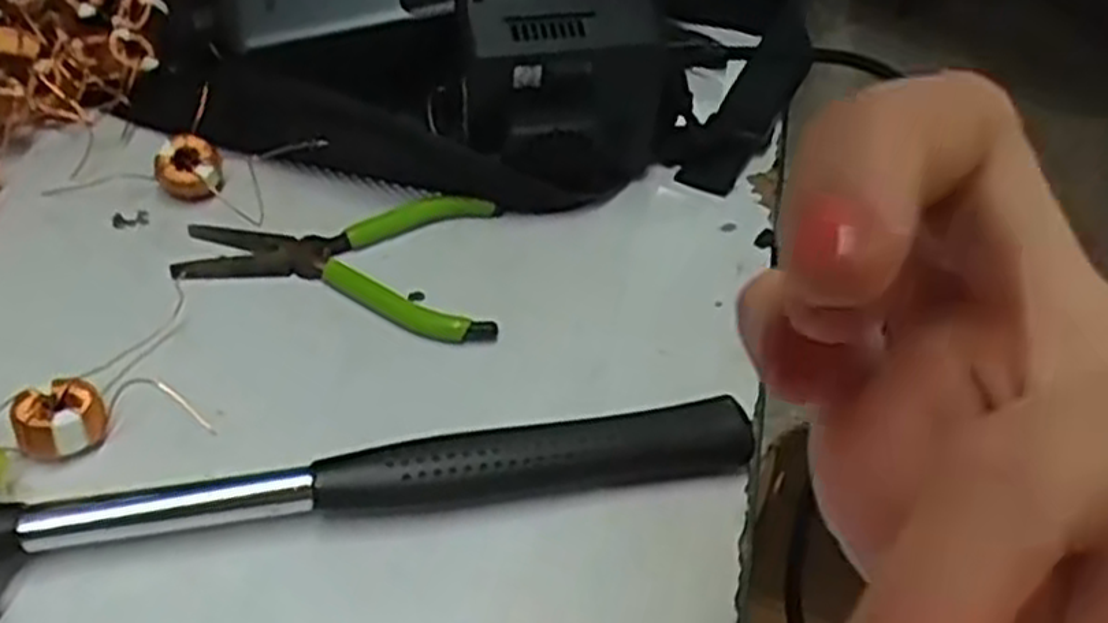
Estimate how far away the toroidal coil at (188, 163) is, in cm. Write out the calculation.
Edges: (153, 167), (222, 167)
Real size across the view ≈ 2.7 cm
Size in pixels = 222 − 153 = 69 px
Focal length ≈ 1000 px
Distance = focal length × real size ÷ size in pixels = 1000 × 2.7 ÷ 69 = 39.1 cm
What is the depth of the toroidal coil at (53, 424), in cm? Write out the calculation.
Edges: (9, 419), (109, 419)
Real size across the view ≈ 3.0 cm
Size in pixels = 109 − 9 = 100 px
Distance = focal length × real size ÷ size in pixels = 1000 × 3.0 ÷ 100 = 30.0 cm
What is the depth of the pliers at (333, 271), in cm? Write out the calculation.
Edges: (170, 267), (497, 331)
Real size across the view ≈ 12.7 cm
Size in pixels = √((497 − 170)² + (331 − 267)²) = 333 px
Distance = focal length × real size ÷ size in pixels = 1000 × 12.7 ÷ 333 = 38.1 cm
